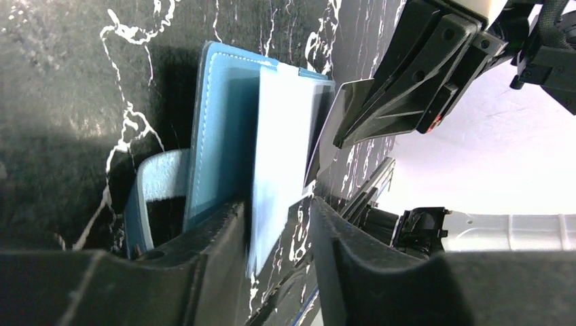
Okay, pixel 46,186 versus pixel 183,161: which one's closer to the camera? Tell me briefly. Pixel 46,186, I think.
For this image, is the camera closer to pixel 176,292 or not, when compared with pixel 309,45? yes
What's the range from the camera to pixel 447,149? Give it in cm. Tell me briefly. About 69.3 cm from the camera.
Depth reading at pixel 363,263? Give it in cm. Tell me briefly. Depth: 6.3 cm.
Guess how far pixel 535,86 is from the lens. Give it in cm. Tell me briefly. I'd estimate 57.7 cm.
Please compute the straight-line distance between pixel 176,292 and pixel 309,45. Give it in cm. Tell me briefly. Roughly 19.5 cm.
